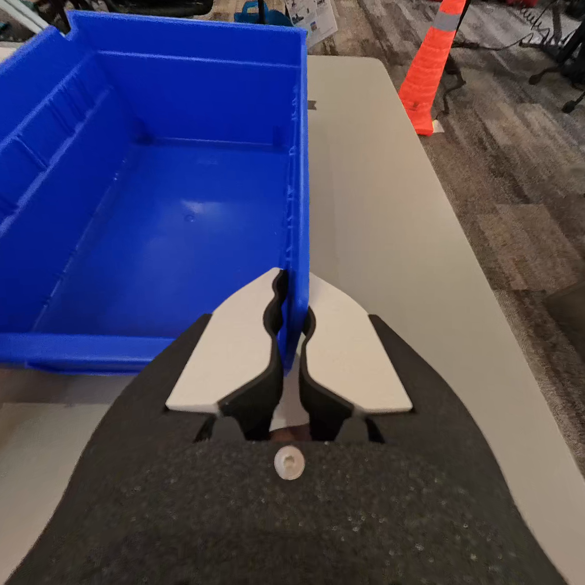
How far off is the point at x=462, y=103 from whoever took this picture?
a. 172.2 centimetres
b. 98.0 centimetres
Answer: a
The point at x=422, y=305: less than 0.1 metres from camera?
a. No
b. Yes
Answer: a
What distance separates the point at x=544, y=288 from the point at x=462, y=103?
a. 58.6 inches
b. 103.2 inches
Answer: a
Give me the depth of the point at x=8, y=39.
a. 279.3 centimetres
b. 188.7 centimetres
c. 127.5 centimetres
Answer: b
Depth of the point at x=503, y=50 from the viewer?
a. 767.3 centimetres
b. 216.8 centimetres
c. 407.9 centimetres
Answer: b
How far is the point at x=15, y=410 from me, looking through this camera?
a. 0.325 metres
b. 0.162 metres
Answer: b
